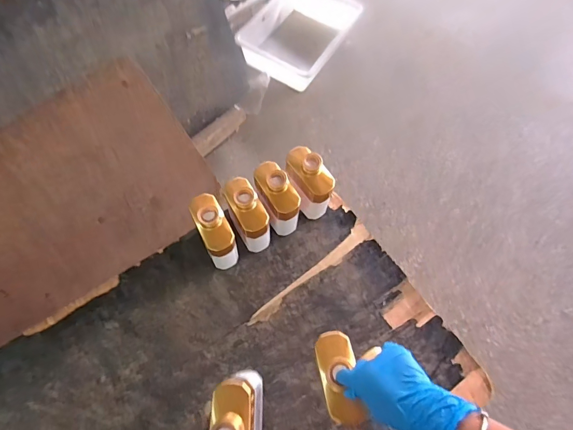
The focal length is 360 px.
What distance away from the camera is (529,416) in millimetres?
1139

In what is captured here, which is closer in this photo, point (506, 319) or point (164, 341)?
point (164, 341)

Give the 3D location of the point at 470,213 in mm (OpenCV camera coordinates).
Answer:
(675, -6, 1358)

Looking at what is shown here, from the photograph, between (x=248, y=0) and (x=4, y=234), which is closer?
(x=4, y=234)

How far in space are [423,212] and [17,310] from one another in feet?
4.40

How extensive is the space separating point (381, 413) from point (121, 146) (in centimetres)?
99.3

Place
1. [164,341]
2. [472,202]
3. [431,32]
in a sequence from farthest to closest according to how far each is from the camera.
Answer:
[431,32] → [472,202] → [164,341]

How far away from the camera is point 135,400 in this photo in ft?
2.20

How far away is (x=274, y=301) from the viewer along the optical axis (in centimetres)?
74.3

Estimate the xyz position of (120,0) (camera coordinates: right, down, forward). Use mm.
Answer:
(-463, -598, 971)

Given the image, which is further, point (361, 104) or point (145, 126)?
point (361, 104)

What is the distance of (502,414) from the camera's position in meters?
1.15

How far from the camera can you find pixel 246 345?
0.71 m

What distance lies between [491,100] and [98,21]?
1.53m

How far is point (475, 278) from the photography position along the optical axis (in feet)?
4.17

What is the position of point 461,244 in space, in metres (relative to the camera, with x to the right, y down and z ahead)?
(0.616, 0.100, 1.302)

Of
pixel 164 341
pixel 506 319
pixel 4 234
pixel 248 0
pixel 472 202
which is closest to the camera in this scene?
pixel 164 341

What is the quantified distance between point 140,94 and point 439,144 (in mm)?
1133

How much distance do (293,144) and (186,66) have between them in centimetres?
49.6

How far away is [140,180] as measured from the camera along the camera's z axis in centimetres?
113.9

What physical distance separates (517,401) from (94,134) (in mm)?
1496

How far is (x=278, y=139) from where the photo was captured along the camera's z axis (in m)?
1.47

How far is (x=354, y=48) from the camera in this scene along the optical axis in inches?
63.27
